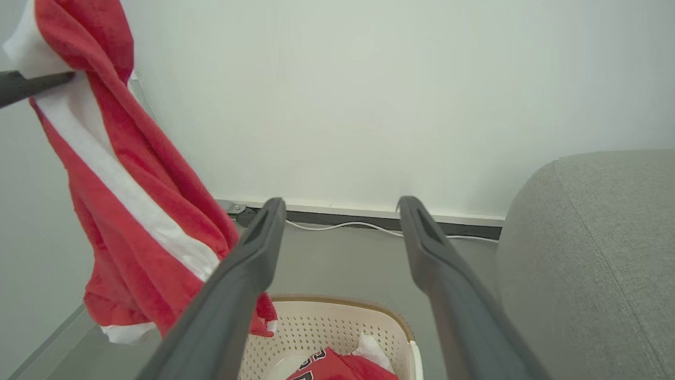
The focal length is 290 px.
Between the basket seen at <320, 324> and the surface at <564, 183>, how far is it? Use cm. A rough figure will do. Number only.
41
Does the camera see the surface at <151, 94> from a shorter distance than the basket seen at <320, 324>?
No
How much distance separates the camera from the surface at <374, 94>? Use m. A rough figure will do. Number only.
0.58
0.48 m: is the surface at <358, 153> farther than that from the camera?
Yes
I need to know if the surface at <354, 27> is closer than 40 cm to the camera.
No
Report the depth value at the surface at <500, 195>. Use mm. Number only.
638
